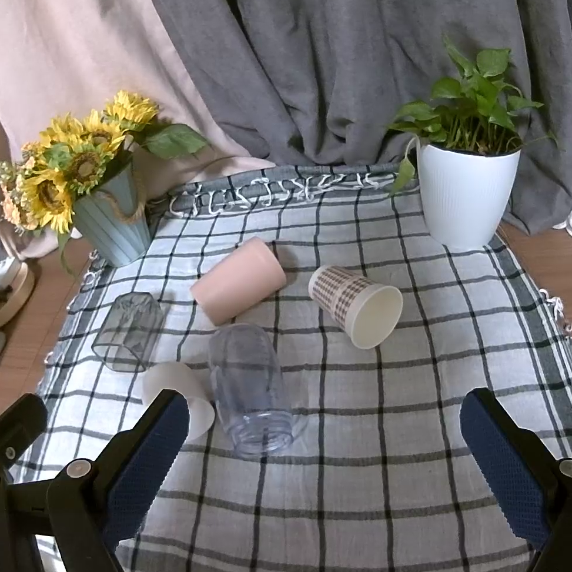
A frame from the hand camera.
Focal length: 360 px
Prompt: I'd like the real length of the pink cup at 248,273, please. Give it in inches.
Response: Approximately 4.2 inches

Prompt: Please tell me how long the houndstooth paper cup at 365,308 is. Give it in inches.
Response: Approximately 4.2 inches

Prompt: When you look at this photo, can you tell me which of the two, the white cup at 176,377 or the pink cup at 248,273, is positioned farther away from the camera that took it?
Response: The pink cup

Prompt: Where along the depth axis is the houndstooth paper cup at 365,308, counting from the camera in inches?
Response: Approximately 14.1 inches

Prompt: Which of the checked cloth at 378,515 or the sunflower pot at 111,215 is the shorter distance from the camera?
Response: The checked cloth

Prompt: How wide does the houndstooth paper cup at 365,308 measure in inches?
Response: Approximately 2.4 inches

